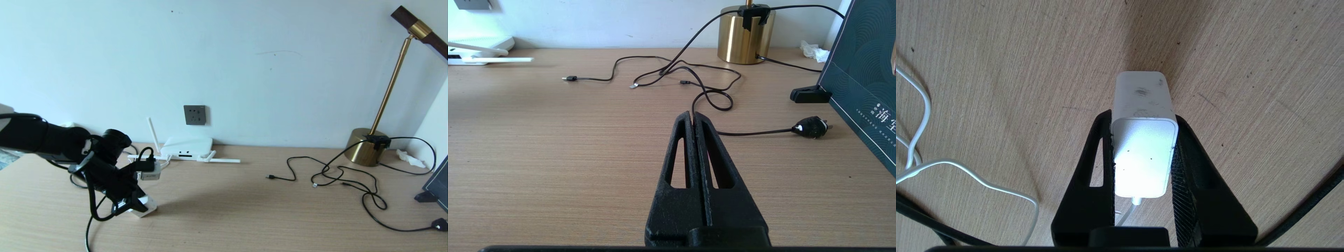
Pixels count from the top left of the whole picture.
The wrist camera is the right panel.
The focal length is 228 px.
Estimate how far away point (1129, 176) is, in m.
0.12
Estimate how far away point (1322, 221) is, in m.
0.17
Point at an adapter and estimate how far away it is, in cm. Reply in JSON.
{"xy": [1140, 153], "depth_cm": 10.9}
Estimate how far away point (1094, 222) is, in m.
0.07
